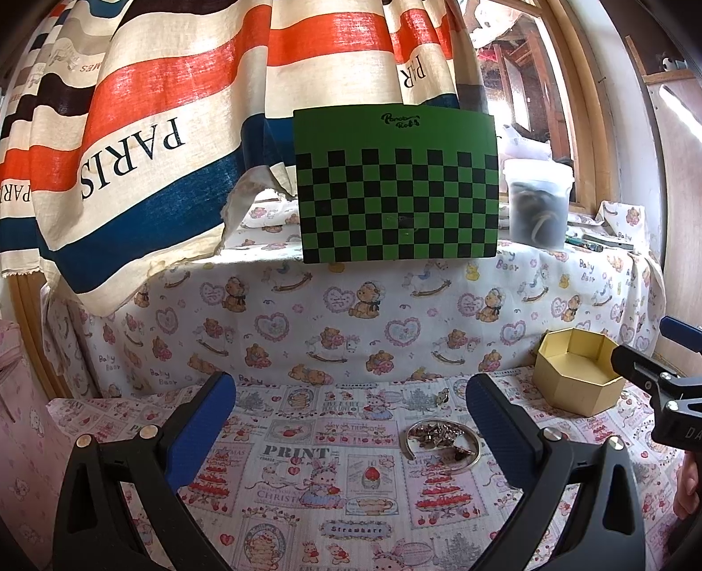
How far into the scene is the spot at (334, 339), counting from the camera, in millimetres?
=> 274 millimetres
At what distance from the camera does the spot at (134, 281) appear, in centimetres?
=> 23.8 centimetres
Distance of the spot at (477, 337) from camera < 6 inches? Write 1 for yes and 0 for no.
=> 0
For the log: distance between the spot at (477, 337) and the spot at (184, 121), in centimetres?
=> 39.0 centimetres
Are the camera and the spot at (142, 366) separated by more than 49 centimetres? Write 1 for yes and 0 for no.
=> 0
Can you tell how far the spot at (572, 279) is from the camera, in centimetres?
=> 24.9 centimetres
